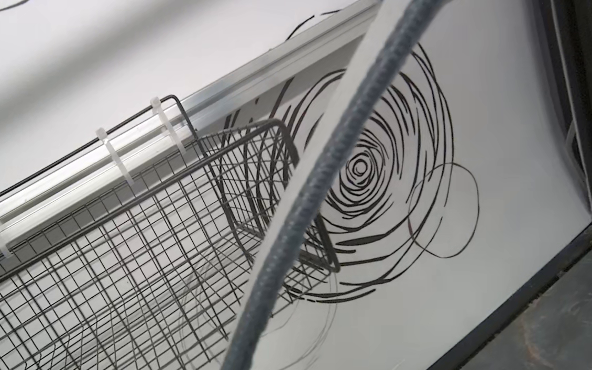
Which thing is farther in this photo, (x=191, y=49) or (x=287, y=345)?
(x=287, y=345)

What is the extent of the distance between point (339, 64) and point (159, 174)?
23.9 centimetres

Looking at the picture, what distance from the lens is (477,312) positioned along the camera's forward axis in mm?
531

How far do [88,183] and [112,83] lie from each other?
8.9 centimetres

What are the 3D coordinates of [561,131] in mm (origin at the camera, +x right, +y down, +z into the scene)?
(361, -65, 608)

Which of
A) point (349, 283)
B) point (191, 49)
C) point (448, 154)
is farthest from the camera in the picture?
point (448, 154)

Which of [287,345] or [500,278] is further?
[500,278]

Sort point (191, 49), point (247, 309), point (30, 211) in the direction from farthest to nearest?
point (191, 49)
point (30, 211)
point (247, 309)

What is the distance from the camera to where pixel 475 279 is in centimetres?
53.8

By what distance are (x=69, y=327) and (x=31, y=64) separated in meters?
0.22

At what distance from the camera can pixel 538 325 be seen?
0.47 meters

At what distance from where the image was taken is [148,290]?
0.32 metres

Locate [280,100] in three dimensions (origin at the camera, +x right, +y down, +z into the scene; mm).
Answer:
(-21, -83, 392)

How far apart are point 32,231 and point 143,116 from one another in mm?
127

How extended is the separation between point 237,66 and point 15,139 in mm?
211

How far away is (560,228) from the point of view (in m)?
0.60

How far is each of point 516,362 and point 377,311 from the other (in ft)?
0.48

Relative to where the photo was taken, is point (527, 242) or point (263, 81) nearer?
point (263, 81)

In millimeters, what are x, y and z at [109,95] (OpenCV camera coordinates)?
(-166, -76, 291)

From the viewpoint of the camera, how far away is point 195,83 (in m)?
0.33

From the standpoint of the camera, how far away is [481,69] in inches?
21.18

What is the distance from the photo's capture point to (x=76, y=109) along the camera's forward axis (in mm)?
277

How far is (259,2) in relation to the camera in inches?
14.21
